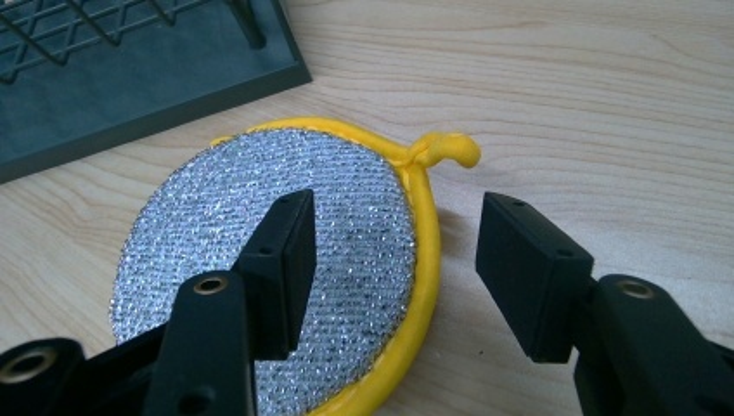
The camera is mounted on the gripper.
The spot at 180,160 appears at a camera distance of 7 in.
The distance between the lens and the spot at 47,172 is 8 in.
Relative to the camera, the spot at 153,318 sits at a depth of 4 in.
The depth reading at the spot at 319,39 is 8 in.
